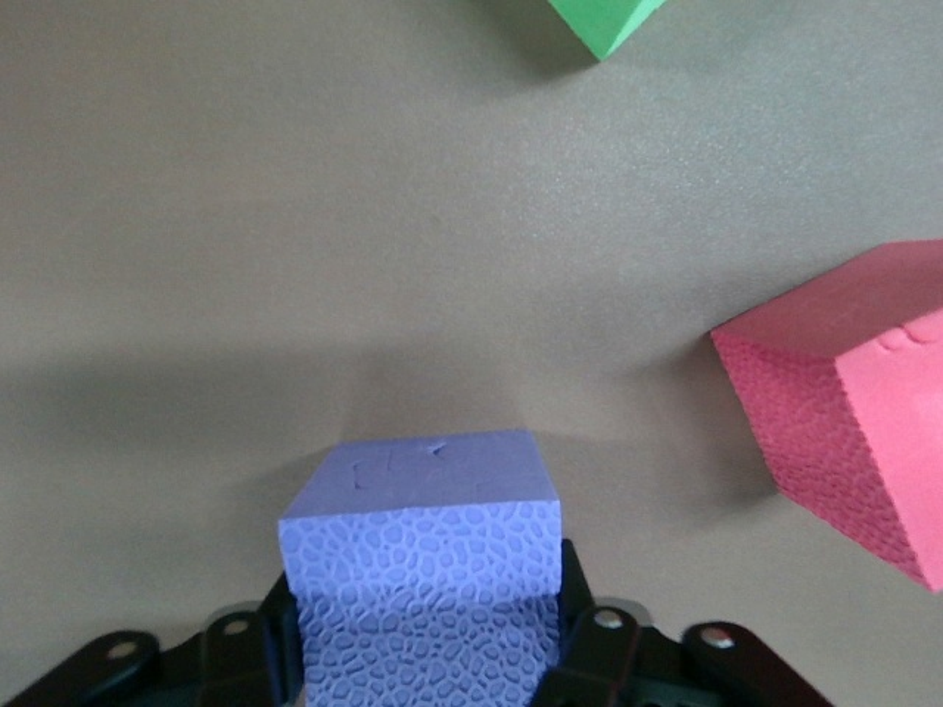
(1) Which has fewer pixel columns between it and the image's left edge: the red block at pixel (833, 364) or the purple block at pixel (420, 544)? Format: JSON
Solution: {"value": "the purple block"}
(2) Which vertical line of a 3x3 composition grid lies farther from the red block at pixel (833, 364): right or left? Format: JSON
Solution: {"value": "left"}
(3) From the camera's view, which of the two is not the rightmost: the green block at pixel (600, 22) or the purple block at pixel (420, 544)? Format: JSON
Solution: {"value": "the purple block"}
